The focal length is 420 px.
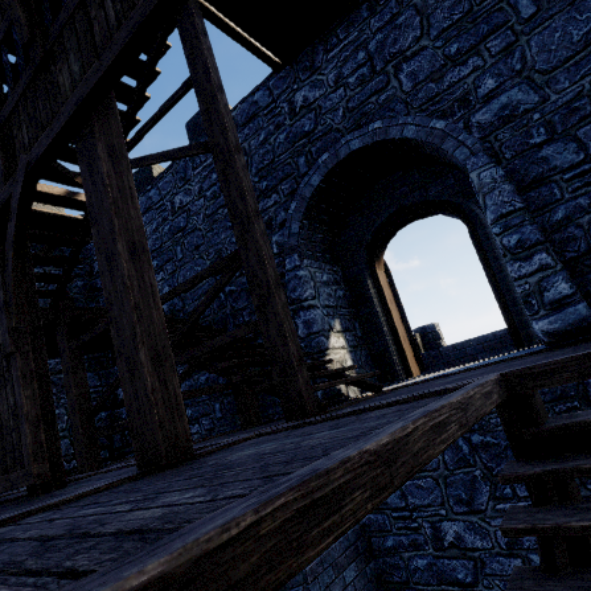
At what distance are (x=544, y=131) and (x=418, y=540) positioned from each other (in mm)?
5609

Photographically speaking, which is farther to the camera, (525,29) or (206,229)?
(206,229)

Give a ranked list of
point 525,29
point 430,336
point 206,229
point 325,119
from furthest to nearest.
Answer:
1. point 430,336
2. point 206,229
3. point 325,119
4. point 525,29

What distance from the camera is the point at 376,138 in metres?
6.58

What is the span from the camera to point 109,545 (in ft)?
3.18

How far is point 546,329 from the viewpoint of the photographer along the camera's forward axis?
202 inches

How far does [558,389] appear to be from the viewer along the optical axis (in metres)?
5.23

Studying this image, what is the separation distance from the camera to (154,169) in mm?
12426

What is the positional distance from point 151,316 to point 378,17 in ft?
20.0

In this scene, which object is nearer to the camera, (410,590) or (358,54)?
(410,590)

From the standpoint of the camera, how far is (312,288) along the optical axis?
285 inches

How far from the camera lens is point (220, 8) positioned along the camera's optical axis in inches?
250

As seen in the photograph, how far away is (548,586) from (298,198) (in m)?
6.17

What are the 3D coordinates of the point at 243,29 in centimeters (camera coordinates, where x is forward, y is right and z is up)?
(683, -85, 421)

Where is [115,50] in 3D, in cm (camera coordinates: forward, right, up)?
(316, -137, 184)

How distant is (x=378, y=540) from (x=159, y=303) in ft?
17.2

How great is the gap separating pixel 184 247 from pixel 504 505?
23.8 ft

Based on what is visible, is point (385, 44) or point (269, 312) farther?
point (385, 44)

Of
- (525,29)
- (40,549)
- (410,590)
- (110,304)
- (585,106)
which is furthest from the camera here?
(410,590)

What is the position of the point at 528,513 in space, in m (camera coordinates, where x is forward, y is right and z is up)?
(2.51, 1.32, -1.26)

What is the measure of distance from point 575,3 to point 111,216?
19.1 feet

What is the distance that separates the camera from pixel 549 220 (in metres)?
5.37

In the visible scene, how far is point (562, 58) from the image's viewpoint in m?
5.39
